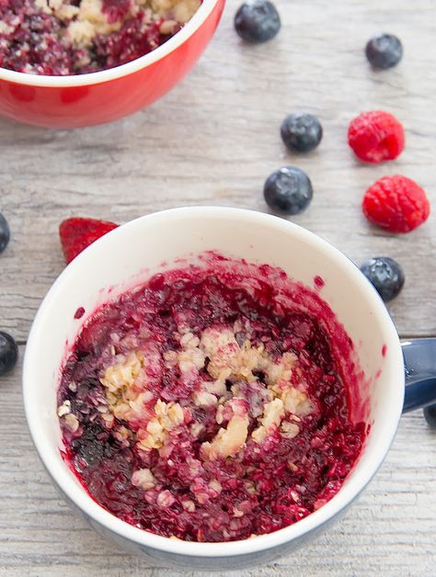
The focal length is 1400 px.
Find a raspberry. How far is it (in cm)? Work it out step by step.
Pixel: (395, 204)
Endpoints: (363, 197), (429, 210)
Span in the image = sqrt((429 - 363)**2 + (210 - 197)**2) = 67 px
Actual span ~ 2.2 cm
Distance from the camera = focal length * actual span / span in the image = 1400 * 2.2 / 67 = 46.0 cm
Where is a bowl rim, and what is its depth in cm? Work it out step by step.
Pixel: (221, 546)
Endpoints: (36, 444), (400, 356)
Span in the image = sqrt((400 - 36)**2 + (444 - 356)**2) = 374 px
Actual span ~ 9.6 cm
Distance from the camera = focal length * actual span / span in the image = 1400 * 9.6 / 374 = 35.9 cm
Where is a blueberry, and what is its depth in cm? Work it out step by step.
Pixel: (288, 190)
Endpoints: (263, 190), (313, 191)
Span in the image = sqrt((313 - 263)**2 + (191 - 190)**2) = 50 px
Actual span ~ 1.6 cm
Distance from the camera = focal length * actual span / span in the image = 1400 * 1.6 / 50 = 44.8 cm
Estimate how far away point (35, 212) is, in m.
0.459
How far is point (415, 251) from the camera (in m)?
0.461
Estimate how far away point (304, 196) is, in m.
0.454
